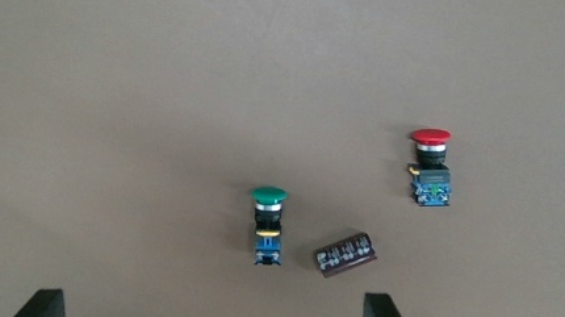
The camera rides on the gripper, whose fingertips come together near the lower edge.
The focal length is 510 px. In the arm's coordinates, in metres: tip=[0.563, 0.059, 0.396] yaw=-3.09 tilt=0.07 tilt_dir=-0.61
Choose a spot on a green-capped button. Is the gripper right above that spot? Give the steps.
Green-capped button: at (268, 196)
Where the gripper would land: (258, 146)
Offset right in the picture ≈ 0.010 m
Offset up in the picture ≈ -0.050 m
Picture right, in the arm's axes = (cos(yaw), sin(yaw)) = (cos(-3.09), sin(-3.09)) = (-0.999, -0.052)
Picture up, in the arm's axes = (-sin(yaw), cos(yaw)) = (0.052, -0.999)
Move = offset right · picture right + offset up · picture up = 0.010 · (-0.999, -0.052) + (-0.050) · (0.052, -0.999) = (-0.013, 0.049) m
Target = tip + move = (0.563, 0.059) + (-0.013, 0.049) = (0.550, 0.108) m
Distance to move = √((-0.013)² + 0.049²) = 0.051 m
Lined up (within 0.02 m)? 0.051 ≥ 0.02, so no
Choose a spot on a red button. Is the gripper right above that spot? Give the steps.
Red button: at (426, 137)
Where the gripper would land: (258, 146)
Offset right in the picture ≈ 0.177 m
Offset up in the picture ≈ 0.011 m
Picture right, in the arm's axes = (cos(yaw), sin(yaw)) = (cos(-3.09), sin(-3.09)) = (-0.999, -0.052)
Picture up, in the arm's axes = (-sin(yaw), cos(yaw)) = (0.052, -0.999)
Move = offset right · picture right + offset up · picture up = 0.177 · (-0.999, -0.052) + 0.011 · (0.052, -0.999) = (-0.176, -0.020) m
Target = tip + move = (0.563, 0.059) + (-0.176, -0.020) = (0.387, 0.039) m
Distance to move = √((-0.176)² + (-0.020)²) = 0.177 m
Lined up (within 0.02 m)? 0.177 ≥ 0.02, so no
